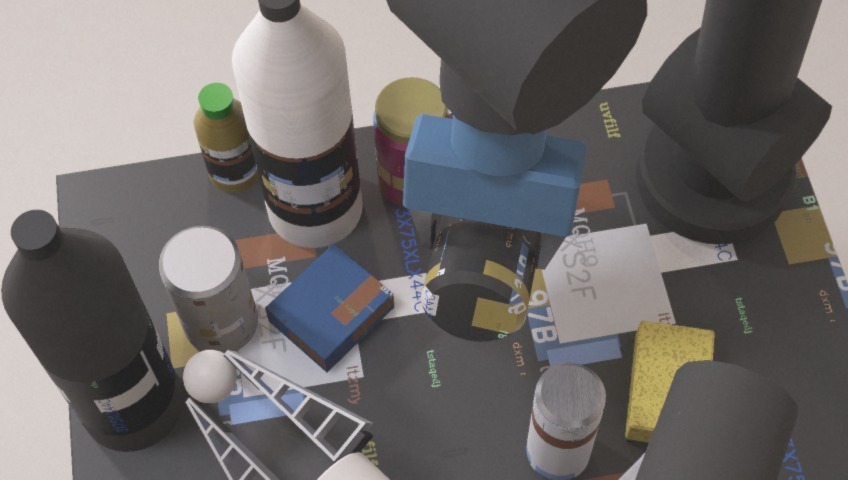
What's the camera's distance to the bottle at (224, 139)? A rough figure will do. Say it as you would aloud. One hundred seventeen centimetres.
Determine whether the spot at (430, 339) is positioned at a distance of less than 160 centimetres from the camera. Yes.
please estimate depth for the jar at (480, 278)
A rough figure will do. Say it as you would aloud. Ninety-two centimetres.
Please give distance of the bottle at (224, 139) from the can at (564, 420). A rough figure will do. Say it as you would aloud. Forty centimetres.
